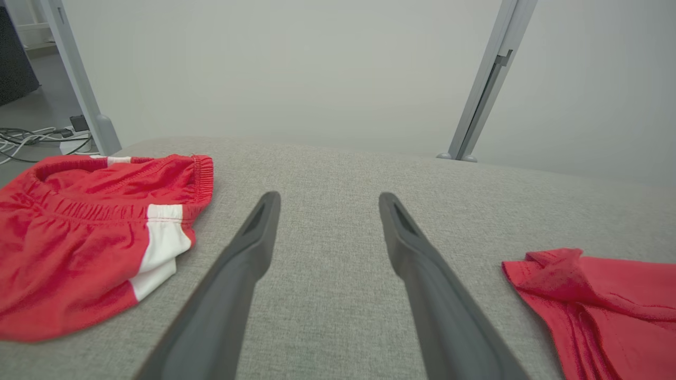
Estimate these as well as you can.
pixel <134, 345> range from camera (mm) ... 150
nearest pick (pixel <484, 120>, pixel <84, 243>) ... pixel <84, 243>
pixel <134, 345> / pixel <484, 120> distance (mm) ... 734
farther object (pixel <525, 187> | pixel <331, 365>) ... pixel <525, 187>
